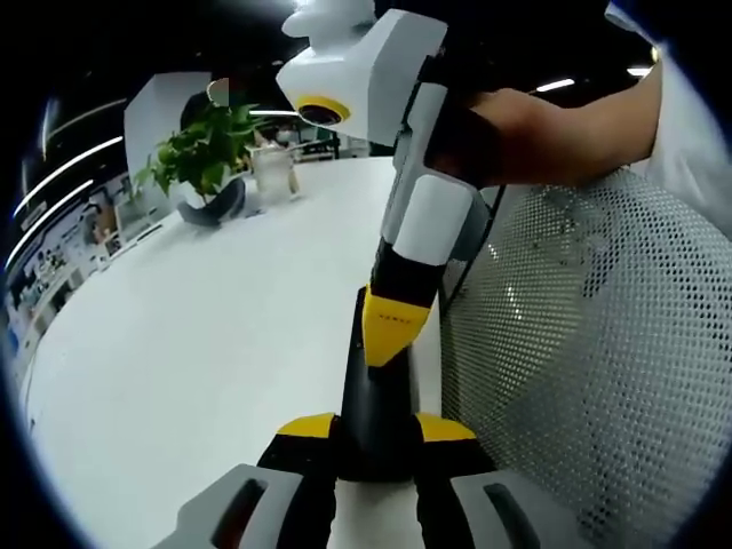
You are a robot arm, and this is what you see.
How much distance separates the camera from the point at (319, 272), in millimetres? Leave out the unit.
256
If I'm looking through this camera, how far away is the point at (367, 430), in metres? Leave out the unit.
0.097
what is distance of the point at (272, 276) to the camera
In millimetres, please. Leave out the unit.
256
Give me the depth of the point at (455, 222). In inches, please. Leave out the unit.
2.9
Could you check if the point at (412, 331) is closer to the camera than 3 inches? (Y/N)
N
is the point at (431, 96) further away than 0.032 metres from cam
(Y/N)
Y
